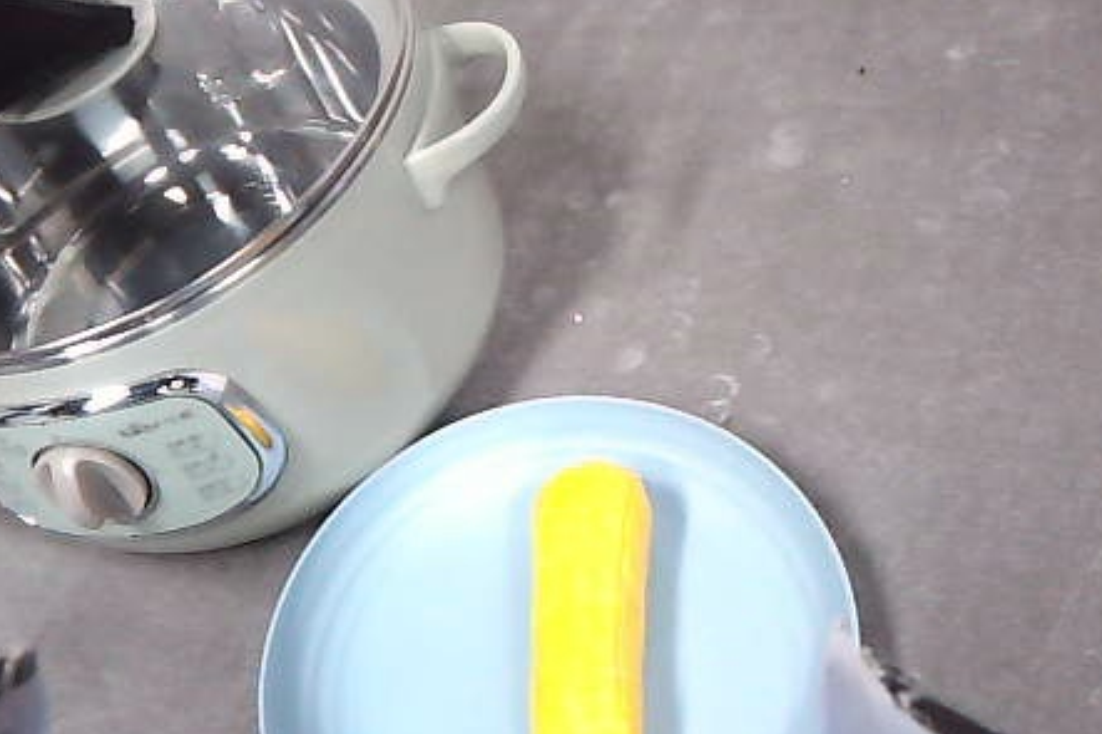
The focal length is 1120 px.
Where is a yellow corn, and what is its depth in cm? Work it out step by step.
Pixel: (590, 511)
Opposite edges: (533, 660), (643, 662)
Size in the image = sqrt((643 - 533)**2 + (662 - 660)**2) = 110 px
Physical size ~ 3.4 cm
Distance from the camera = focal length * physical size / size in the image = 1120 * 3.4 / 110 = 34.6 cm
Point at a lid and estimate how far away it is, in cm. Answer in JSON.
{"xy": [28, 245], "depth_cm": 48.1}
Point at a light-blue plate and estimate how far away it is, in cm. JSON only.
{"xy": [391, 715], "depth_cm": 39.4}
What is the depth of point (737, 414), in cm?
42.9
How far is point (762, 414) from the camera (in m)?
0.426
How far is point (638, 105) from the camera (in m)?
0.549
